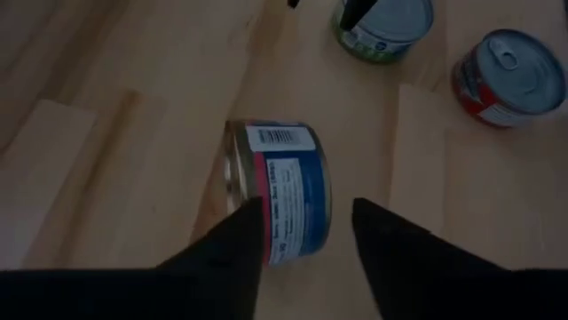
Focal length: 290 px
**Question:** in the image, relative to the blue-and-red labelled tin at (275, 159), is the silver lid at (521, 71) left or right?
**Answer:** Right.

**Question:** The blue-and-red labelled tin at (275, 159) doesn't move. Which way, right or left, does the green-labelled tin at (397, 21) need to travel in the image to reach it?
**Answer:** Left.

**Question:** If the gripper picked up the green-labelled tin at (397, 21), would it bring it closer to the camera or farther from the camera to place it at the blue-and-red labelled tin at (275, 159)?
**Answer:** Closer.

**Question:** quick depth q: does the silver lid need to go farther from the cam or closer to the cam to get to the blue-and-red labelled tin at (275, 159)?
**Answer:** Closer.

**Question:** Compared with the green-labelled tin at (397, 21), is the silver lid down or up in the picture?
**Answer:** Down.

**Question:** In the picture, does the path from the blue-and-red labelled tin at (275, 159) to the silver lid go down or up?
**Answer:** Up.

